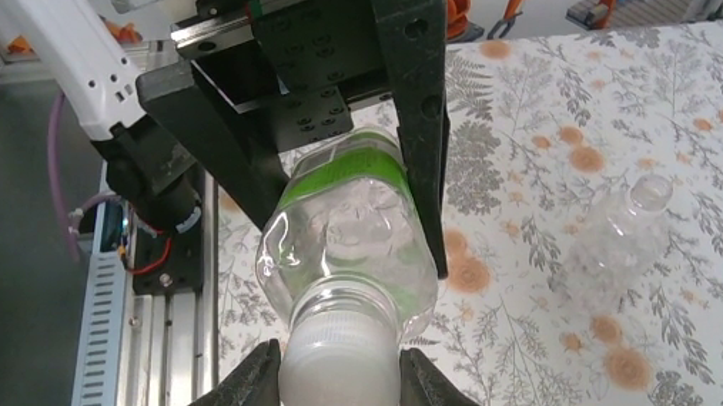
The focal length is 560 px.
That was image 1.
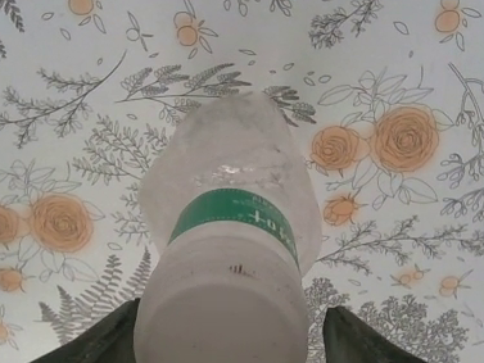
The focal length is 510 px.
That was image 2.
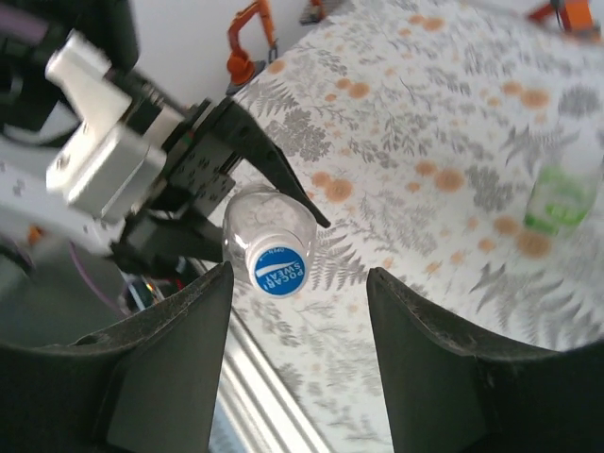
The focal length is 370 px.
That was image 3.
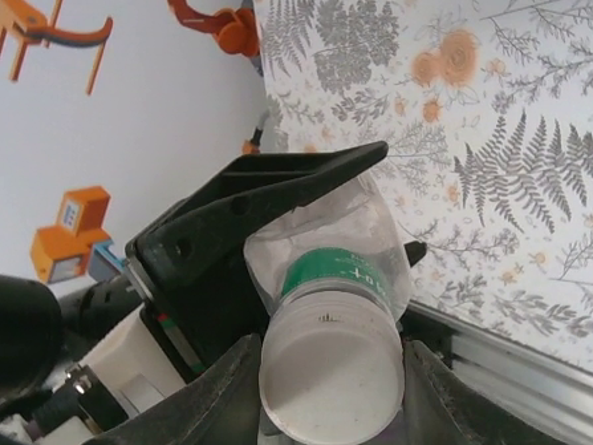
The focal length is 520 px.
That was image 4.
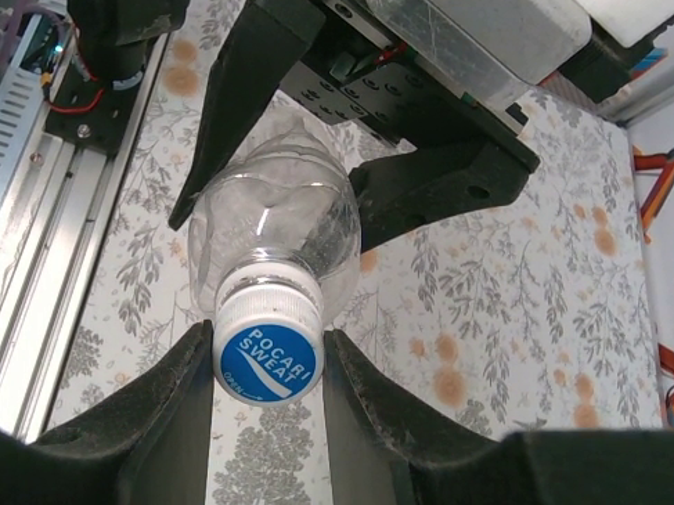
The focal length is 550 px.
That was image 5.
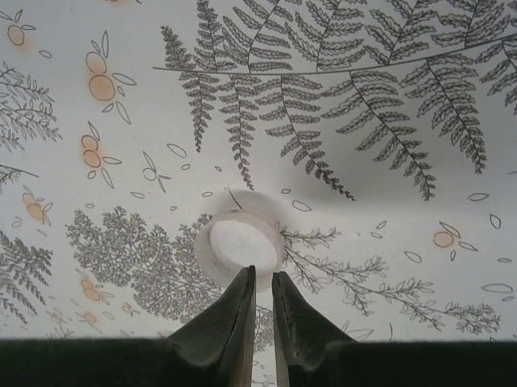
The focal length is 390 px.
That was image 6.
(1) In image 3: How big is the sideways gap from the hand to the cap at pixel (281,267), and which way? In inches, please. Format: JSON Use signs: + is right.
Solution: {"right_in": -0.3}
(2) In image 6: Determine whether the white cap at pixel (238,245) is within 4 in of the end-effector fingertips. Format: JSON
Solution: {"answer": true}
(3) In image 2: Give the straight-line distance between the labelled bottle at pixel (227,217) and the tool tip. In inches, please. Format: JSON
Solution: {"answer_in": 1.1}
